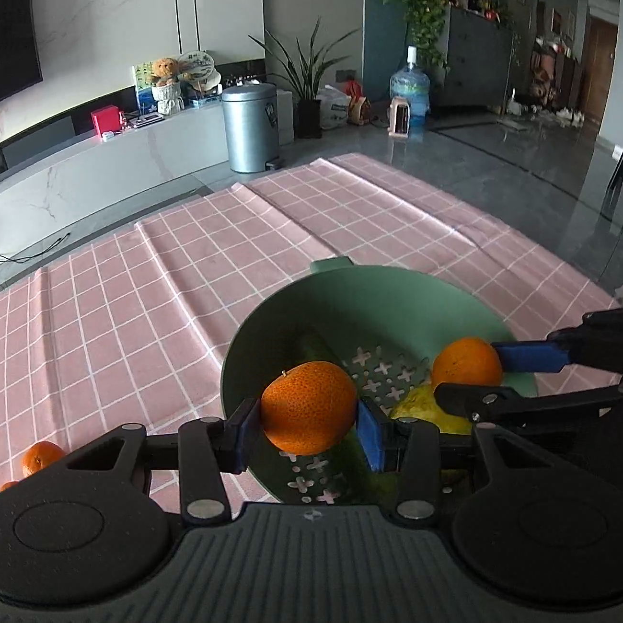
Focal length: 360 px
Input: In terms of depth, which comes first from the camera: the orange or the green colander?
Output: orange
